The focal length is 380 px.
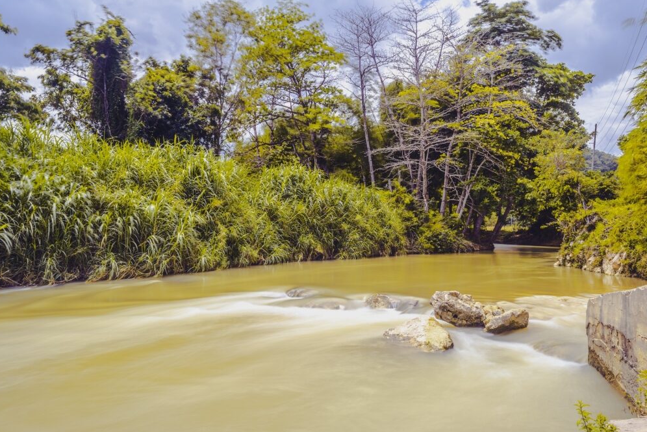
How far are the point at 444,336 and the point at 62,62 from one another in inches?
772

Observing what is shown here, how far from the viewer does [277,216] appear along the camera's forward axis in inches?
359

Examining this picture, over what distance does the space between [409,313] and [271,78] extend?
45.4ft

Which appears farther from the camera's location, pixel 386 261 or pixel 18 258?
pixel 386 261

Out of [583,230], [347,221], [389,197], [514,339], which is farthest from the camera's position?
[389,197]

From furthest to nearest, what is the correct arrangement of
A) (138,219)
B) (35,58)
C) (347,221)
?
1. (35,58)
2. (347,221)
3. (138,219)

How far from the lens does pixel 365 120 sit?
15368 mm

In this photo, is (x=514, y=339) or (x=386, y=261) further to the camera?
(x=386, y=261)

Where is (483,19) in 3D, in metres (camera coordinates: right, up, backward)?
(8.58, 10.55, -20.19)

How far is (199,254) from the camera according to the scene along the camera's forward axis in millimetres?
7050

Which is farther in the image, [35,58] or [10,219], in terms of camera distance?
[35,58]

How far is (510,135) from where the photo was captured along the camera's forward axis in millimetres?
14348

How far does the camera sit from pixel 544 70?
60.5ft

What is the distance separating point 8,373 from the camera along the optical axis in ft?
7.48

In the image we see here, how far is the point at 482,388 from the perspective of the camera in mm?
2058

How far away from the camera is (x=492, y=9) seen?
1986cm

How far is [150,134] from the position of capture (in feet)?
46.1

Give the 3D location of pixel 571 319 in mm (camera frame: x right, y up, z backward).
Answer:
(2110, -883, -3192)

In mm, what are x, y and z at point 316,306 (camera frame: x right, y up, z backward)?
(-81, -990, -4100)

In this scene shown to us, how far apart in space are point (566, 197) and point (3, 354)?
1228cm

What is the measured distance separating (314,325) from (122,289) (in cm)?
313

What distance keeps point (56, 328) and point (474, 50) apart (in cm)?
1523

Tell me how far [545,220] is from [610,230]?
1523cm
